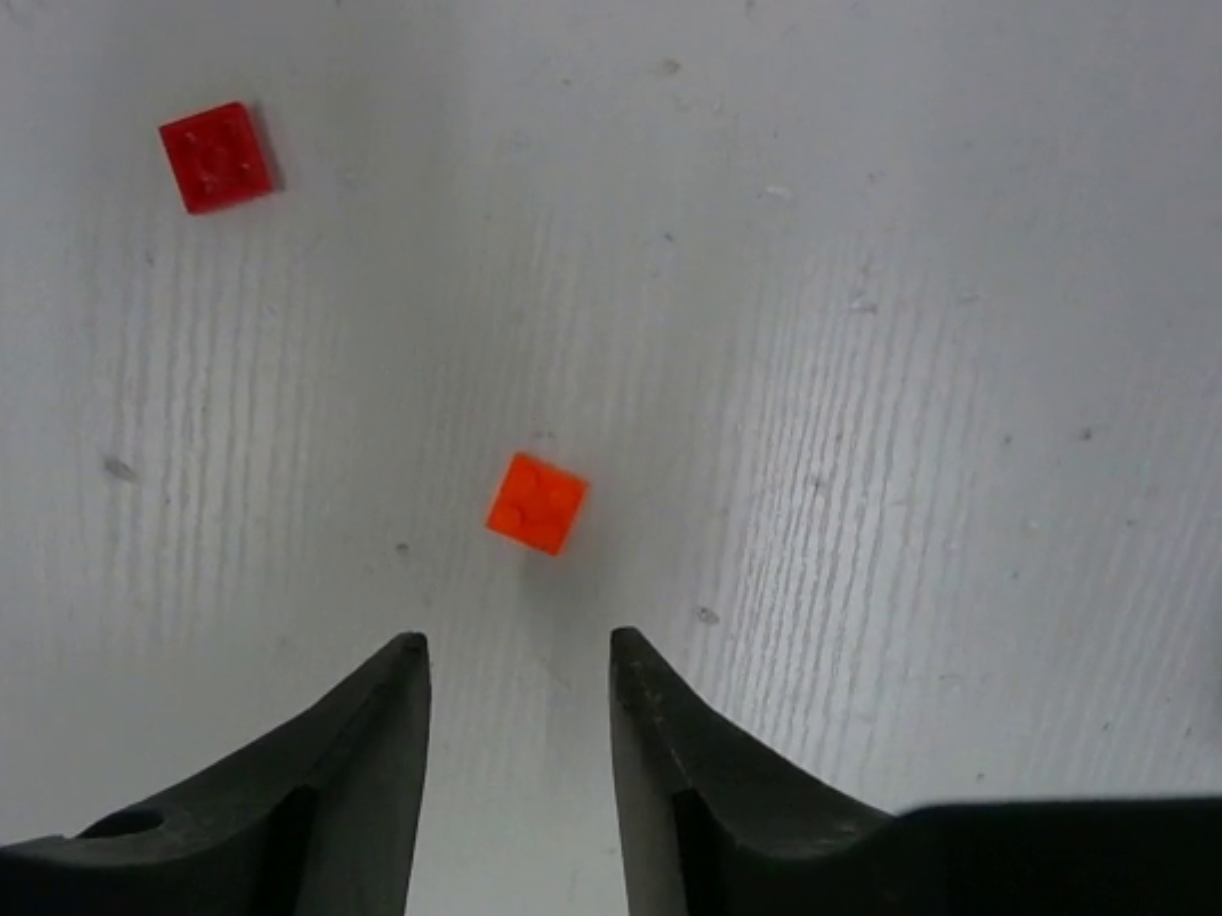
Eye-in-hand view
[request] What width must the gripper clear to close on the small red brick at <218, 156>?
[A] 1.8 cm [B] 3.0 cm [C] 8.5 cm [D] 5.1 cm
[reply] A
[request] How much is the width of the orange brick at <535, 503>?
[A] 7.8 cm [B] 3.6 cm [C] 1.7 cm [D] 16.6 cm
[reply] C
